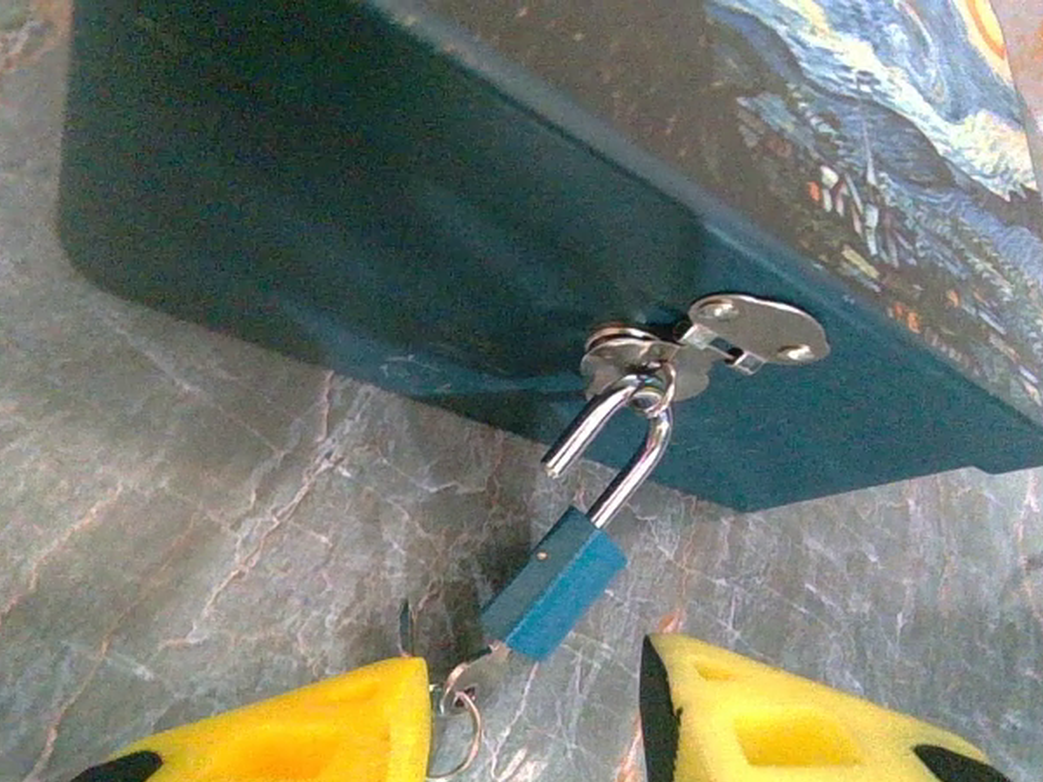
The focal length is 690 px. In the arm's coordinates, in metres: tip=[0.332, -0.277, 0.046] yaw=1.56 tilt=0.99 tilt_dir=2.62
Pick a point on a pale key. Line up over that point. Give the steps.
Pale key: at (477, 664)
Where the gripper would land: (424, 674)
Offset right in the image ≈ 0.011 m
Offset up in the image ≈ 0.001 m
Image right, in the arm's axes = (cos(yaw), sin(yaw)) = (cos(1.56), sin(1.56)) = (0.011, 1.000)
Image up, in the arm's axes = (-sin(yaw), cos(yaw)) = (-1.000, 0.011)
Move = offset right · image right + offset up · image up = 0.011 · (0.011, 1.000) + 0.001 · (-1.000, 0.011) = (-0.001, 0.011) m
Target = tip + move = (0.332, -0.277) + (-0.001, 0.011) = (0.331, -0.266) m
Length of the move = √((-0.001)² + 0.011²) = 0.011 m
Already lined up (within 0.02 m)? 0.011 < 0.02, so yes
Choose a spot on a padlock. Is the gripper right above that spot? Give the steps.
Padlock: at (564, 583)
Where the gripper would land: (424, 674)
Offset right in the image ≈ 0.013 m
Offset up in the image ≈ 0.013 m
Image right, in the arm's axes = (cos(yaw), sin(yaw)) = (cos(1.56), sin(1.56)) = (0.011, 1.000)
Image up, in the arm's axes = (-sin(yaw), cos(yaw)) = (-1.000, 0.011)
Move = offset right · image right + offset up · image up = 0.013 · (0.011, 1.000) + 0.013 · (-1.000, 0.011) = (-0.013, 0.013) m
Target = tip + move = (0.332, -0.277) + (-0.013, 0.013) = (0.319, -0.264) m
Length of the move = √((-0.013)² + 0.013²) = 0.018 m
Lined up (within 0.02 m)? 0.018 < 0.02, so yes
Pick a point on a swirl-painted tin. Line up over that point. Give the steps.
Swirl-painted tin: at (414, 228)
Where the gripper would land: (424, 674)
Offset right in the image ≈ -0.030 m
Offset up in the image ≈ 0.049 m
Image right, in the arm's axes = (cos(yaw), sin(yaw)) = (cos(1.56), sin(1.56)) = (0.011, 1.000)
Image up, in the arm's axes = (-sin(yaw), cos(yaw)) = (-1.000, 0.011)
Move = offset right · image right + offset up · image up = -0.030 · (0.011, 1.000) + 0.049 · (-1.000, 0.011) = (-0.049, -0.029) m
Target = tip + move = (0.332, -0.277) + (-0.049, -0.029) = (0.283, -0.306) m
Length of the move = √((-0.049)² + (-0.029)²) = 0.057 m
Already lined up (within 0.02 m)? 0.057 ≥ 0.02, so no
